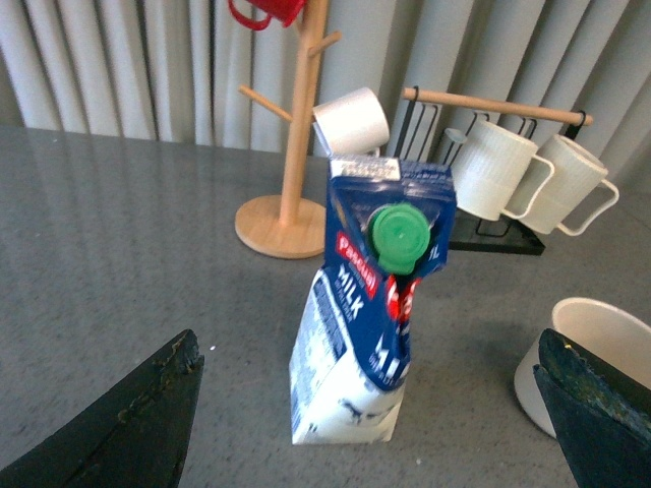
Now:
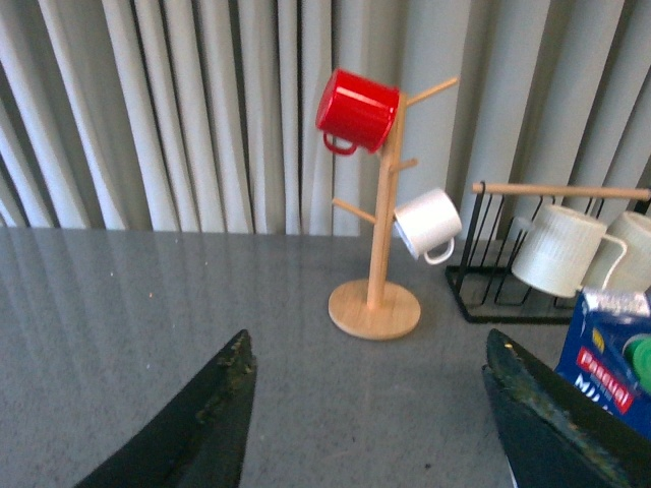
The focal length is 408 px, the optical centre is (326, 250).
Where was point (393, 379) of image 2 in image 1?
[300, 300]
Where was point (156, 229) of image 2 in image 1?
[29, 125]
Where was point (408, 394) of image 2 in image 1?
hidden
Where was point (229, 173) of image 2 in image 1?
[122, 59]
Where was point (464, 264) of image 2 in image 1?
hidden
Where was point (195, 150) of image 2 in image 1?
[75, 23]
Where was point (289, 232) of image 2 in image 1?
[199, 142]
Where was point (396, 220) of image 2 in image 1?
[315, 120]
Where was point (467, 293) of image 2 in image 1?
hidden
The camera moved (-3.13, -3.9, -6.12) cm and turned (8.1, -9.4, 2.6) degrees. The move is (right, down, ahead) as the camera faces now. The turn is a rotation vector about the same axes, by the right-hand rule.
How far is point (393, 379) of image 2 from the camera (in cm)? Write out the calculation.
In image 1: (300, 300)
Lens distortion: small
Without the rotation = (300, 300) rotated by (-8.1, 9.4, -2.6) degrees = (371, 360)
Shift in x = 371 - 393 = -22 px
Pixels from centre = 371 - 326 = 45 px
Depth = (focal length * move right - pixels from centre * move ahead) / shift = (408 * (-3.13) - 45 * (-6.12)) / (-22) = (-1277.04 - (-275.4)) / (-22) = -1001.64 / (-22) = 45.5 cm
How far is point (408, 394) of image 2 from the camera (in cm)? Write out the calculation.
In image 1: hidden, so can't triangulate
Estimated depth ~ 44.1 cm
